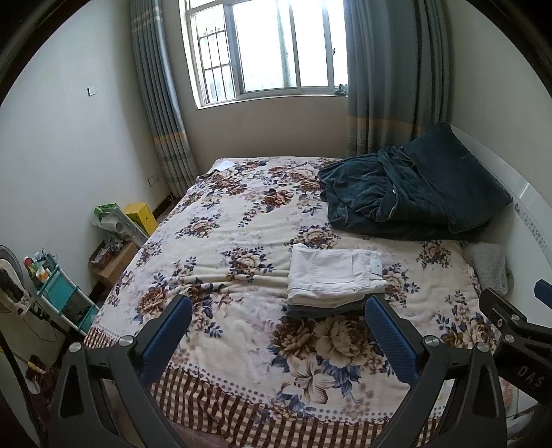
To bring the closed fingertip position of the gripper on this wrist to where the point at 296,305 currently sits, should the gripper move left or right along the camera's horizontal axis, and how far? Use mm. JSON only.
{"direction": "right", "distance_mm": 55}

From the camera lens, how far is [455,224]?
68.4 centimetres

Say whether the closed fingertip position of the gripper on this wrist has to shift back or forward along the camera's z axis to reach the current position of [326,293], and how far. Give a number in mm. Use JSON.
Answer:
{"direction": "forward", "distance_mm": 410}

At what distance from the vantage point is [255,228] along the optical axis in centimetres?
97.3

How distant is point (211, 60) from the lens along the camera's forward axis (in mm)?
1425

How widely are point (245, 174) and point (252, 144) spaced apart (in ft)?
1.770

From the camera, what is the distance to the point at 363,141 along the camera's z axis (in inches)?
55.52

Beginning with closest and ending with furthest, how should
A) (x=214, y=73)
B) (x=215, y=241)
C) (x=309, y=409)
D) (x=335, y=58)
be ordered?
(x=309, y=409)
(x=215, y=241)
(x=335, y=58)
(x=214, y=73)

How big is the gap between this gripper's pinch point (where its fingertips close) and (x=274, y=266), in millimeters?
671

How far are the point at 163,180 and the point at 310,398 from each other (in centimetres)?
235.2

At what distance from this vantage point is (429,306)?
22.94 inches

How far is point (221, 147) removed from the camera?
1.855m

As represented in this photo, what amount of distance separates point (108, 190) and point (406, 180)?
7.096 ft

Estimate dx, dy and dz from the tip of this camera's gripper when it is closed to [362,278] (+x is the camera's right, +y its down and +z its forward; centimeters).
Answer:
(23.8, 8.9, 41.8)

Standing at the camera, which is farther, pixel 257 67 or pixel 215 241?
pixel 257 67

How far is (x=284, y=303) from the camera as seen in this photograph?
2.227 ft

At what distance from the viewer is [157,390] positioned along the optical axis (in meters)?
0.439

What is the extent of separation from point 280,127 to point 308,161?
1.461ft

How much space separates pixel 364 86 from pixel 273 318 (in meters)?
1.544

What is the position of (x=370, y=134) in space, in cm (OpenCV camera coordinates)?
(69.5, -74.9, 135.3)

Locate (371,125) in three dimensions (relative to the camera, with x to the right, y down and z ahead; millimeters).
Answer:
(693, -803, 1308)

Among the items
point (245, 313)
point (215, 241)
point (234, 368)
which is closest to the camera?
point (234, 368)

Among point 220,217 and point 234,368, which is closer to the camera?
point 234,368

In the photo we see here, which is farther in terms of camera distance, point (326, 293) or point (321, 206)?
point (321, 206)

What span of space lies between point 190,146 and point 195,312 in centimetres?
180.6

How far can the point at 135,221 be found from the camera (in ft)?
4.909

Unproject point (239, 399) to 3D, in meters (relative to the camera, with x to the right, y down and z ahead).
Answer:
(-0.102, 0.452, 0.443)
